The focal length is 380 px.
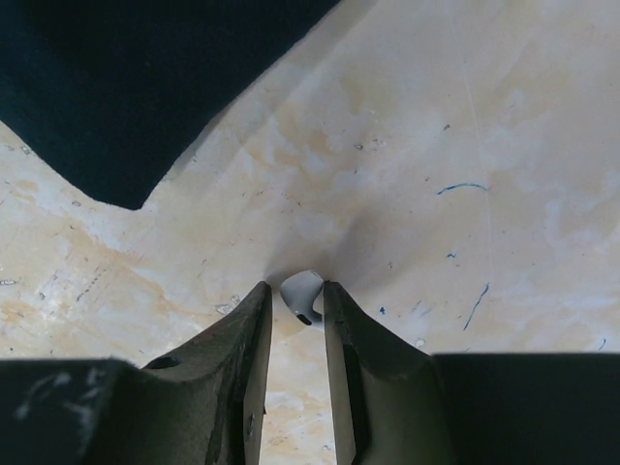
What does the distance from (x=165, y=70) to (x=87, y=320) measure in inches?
4.62

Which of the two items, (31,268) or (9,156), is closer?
(9,156)

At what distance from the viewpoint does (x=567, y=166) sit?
0.13m

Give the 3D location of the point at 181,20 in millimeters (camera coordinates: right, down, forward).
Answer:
(-28, -47, 83)

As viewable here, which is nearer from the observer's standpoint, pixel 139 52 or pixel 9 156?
pixel 139 52

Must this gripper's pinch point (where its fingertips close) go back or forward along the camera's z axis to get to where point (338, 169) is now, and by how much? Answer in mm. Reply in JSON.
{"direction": "back", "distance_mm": 21}

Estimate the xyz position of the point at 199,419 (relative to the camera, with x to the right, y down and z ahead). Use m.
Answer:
(-0.015, 0.025, 0.052)

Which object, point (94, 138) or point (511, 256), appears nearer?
point (94, 138)

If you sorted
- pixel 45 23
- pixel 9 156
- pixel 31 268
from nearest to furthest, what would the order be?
1. pixel 45 23
2. pixel 9 156
3. pixel 31 268

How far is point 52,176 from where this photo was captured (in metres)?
0.13

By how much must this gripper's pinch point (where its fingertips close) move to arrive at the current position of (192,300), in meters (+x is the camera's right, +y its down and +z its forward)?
(-0.044, 0.006, 0.003)

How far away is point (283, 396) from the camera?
0.18m

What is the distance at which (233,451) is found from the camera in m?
0.07

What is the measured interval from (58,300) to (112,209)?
2.00 inches

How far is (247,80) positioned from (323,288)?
0.08 m

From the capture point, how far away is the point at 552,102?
119 mm

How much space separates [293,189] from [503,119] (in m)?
0.07

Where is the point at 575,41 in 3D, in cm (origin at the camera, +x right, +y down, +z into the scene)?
(7.8, -5.7, 11.1)

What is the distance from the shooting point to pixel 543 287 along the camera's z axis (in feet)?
0.50

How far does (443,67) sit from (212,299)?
0.12m

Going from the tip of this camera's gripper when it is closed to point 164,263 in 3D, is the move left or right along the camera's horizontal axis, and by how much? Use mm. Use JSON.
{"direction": "left", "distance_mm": 52}

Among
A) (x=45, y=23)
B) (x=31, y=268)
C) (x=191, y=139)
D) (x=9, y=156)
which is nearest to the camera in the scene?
(x=45, y=23)

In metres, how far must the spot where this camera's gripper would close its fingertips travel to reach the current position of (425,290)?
0.05

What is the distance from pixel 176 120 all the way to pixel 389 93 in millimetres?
64

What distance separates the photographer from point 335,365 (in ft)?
0.32

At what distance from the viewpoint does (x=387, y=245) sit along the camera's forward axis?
0.466 ft

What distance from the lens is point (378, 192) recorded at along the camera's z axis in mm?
132
